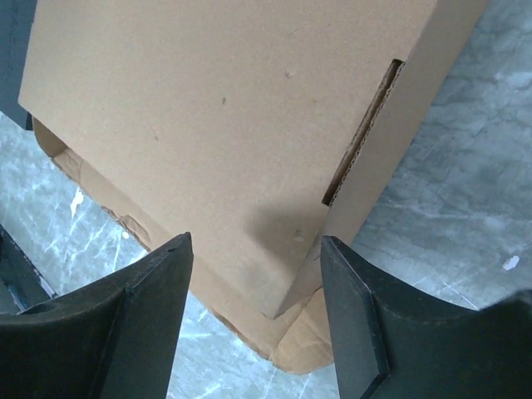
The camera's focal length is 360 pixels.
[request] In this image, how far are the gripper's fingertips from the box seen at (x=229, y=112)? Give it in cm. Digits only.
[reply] 6.4
